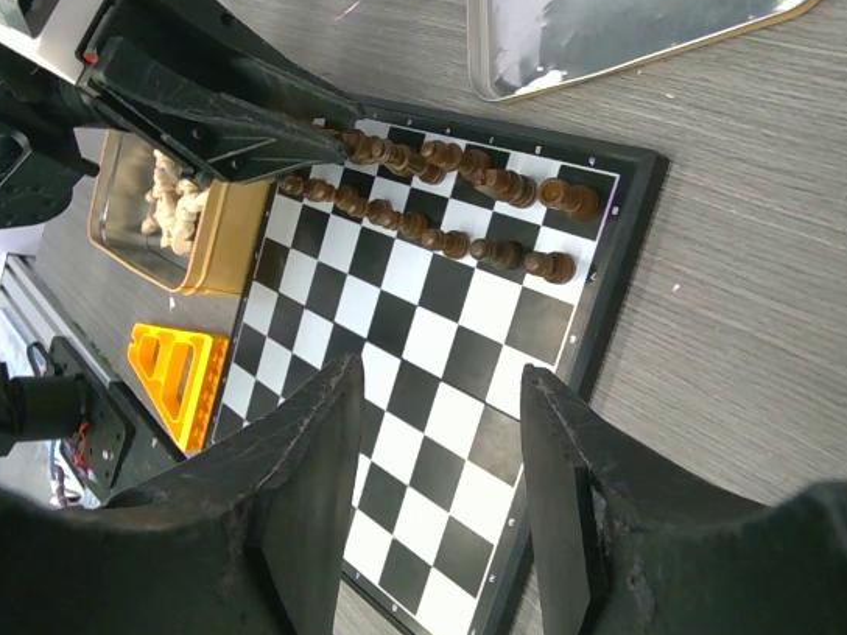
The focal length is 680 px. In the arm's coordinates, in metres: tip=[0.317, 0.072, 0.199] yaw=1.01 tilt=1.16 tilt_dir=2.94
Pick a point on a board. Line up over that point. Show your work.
Board: at (444, 321)
Going straight down, the gripper lands at: (704, 391)
Offset right in the image: about -0.134 m
Offset up in the image: about 0.039 m
Image right, in the arm's axes = (cos(yaw), sin(yaw)) = (cos(1.01), sin(1.01)) = (0.532, 0.847)
Image up, in the arm's axes = (-sin(yaw), cos(yaw)) = (-0.847, 0.532)
Move = offset right * image right + offset up * image up = -0.134 * (0.532, 0.847) + 0.039 * (-0.847, 0.532) = (-0.104, -0.093) m
Target = tip + move = (0.317, 0.072) + (-0.104, -0.093) = (0.213, -0.021) m
Length of the move = sqrt((-0.104)^2 + (-0.093)^2) = 0.140 m
Already lined up (within 0.02 m)? 0.140 >= 0.02, so no
